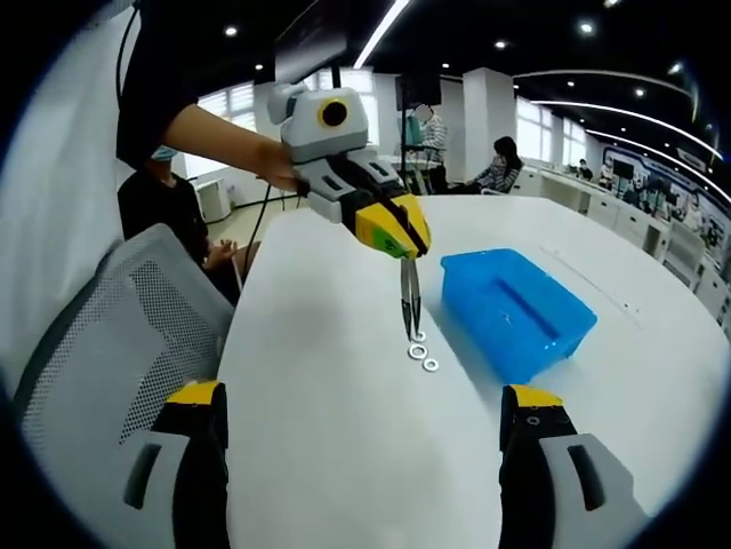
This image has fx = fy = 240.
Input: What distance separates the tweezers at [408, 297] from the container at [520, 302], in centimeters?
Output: 18.9 centimeters
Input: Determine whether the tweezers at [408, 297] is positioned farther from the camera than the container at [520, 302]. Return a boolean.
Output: false
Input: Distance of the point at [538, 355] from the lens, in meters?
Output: 0.141 meters
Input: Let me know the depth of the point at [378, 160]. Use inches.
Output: 7.9 inches
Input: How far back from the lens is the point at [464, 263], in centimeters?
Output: 28.0 centimeters
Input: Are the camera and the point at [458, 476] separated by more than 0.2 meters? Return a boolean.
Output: false
